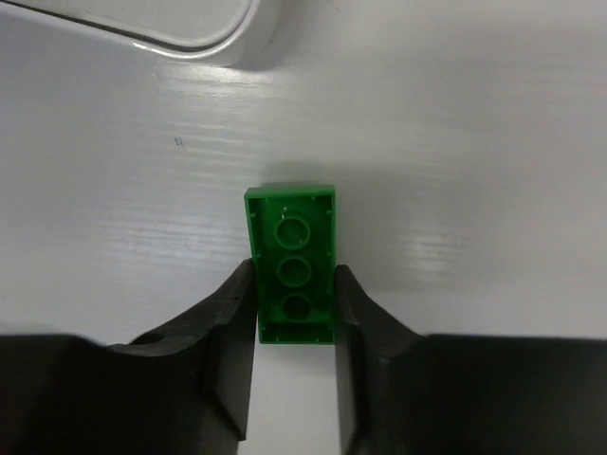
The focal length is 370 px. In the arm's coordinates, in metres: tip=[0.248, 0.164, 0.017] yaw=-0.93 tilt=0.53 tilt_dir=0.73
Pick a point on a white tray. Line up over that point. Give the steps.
White tray: pixel (218, 32)
Going straight down, the gripper lands at: (297, 272)
Error right in the image ≈ -0.015 m
Error up in the image ≈ 0.081 m
Image right, in the arm's axes = (cos(yaw), sin(yaw)) = (cos(-0.93), sin(-0.93)) = (0.598, -0.802)
Image up, in the arm's axes = (-sin(yaw), cos(yaw)) = (0.802, 0.598)
Move = error right × image right + error up × image up = -0.015 × (0.598, -0.802) + 0.081 × (0.802, 0.598) = (0.056, 0.060) m
Target = tip + move = (0.248, 0.164) + (0.056, 0.060) = (0.304, 0.224) m
Length of the move = √(0.056² + 0.060²) = 0.082 m
Lined up to begin with (within 0.02 m)? 0.082 ≥ 0.02, so no
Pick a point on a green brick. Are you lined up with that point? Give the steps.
Green brick: pixel (289, 218)
Going straight down, the gripper lands at: (297, 272)
Error right in the image ≈ -0.002 m
Error up in the image ≈ 0.026 m
Image right, in the arm's axes = (cos(yaw), sin(yaw)) = (cos(-0.93), sin(-0.93)) = (0.598, -0.802)
Image up, in the arm's axes = (-sin(yaw), cos(yaw)) = (0.802, 0.598)
Move = error right × image right + error up × image up = -0.002 × (0.598, -0.802) + 0.026 × (0.802, 0.598) = (0.020, 0.017) m
Target = tip + move = (0.248, 0.164) + (0.020, 0.017) = (0.268, 0.181) m
Length of the move = √(0.020² + 0.017²) = 0.026 m
Lined up (within 0.02 m)? 0.026 ≥ 0.02, so no
